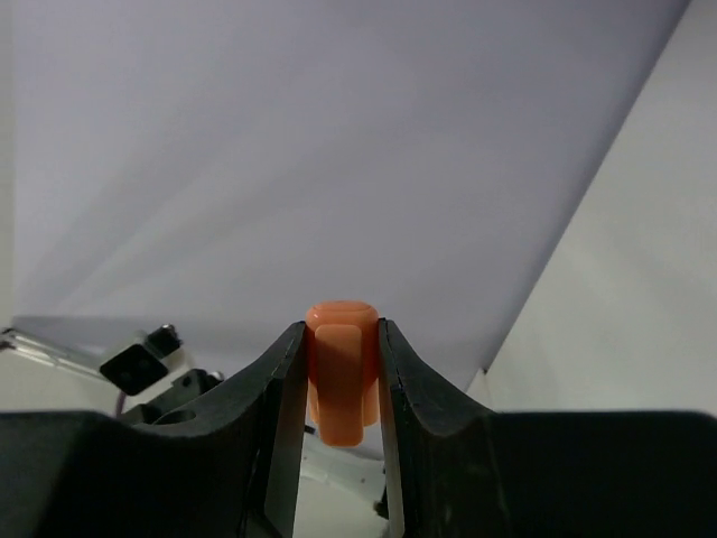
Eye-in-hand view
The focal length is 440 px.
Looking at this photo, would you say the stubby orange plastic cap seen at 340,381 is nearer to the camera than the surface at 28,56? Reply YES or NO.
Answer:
YES
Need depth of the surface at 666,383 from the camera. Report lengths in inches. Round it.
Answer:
around 14 inches
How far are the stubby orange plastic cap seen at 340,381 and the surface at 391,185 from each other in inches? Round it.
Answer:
around 24 inches
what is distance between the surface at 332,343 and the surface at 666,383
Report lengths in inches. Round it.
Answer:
around 14 inches
